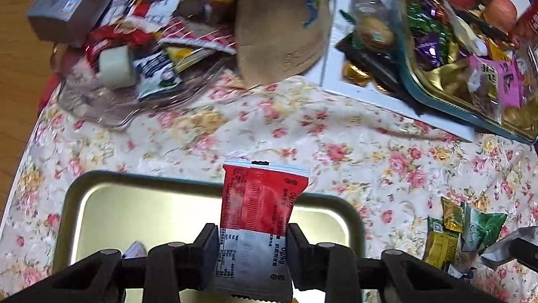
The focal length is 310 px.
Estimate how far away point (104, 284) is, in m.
0.071
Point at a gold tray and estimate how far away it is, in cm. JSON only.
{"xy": [109, 209], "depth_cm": 30.2}
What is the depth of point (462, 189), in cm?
33.8
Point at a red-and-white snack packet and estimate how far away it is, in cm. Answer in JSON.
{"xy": [261, 192], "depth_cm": 14.9}
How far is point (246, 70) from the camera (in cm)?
33.7
